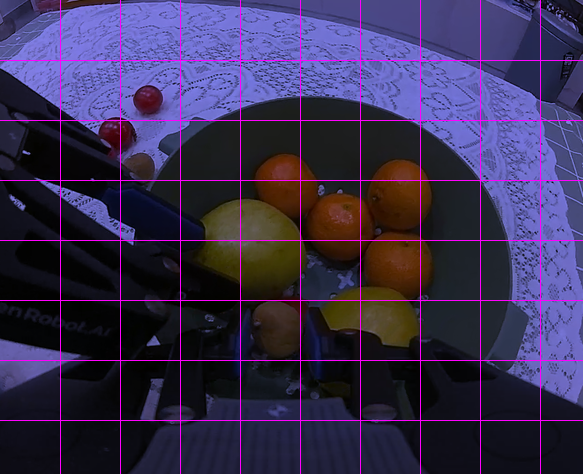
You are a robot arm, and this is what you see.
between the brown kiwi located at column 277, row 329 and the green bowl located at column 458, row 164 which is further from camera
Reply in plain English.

Looks like the green bowl.

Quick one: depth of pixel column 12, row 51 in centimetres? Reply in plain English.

Its depth is about 43.9 centimetres.

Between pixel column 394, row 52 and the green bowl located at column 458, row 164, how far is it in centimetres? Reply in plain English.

It's about 30.5 centimetres.

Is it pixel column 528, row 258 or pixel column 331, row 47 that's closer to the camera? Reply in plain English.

Pretty sure it's pixel column 528, row 258.

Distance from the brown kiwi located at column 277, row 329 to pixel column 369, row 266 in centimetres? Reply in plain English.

Roughly 9.3 centimetres in a straight line.

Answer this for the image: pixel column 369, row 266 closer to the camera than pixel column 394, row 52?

yes

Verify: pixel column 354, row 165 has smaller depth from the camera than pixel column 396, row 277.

no

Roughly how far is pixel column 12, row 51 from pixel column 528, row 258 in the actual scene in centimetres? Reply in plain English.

Estimated: 88.4 centimetres.

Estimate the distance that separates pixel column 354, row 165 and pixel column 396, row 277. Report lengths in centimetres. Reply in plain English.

It's about 8.5 centimetres.

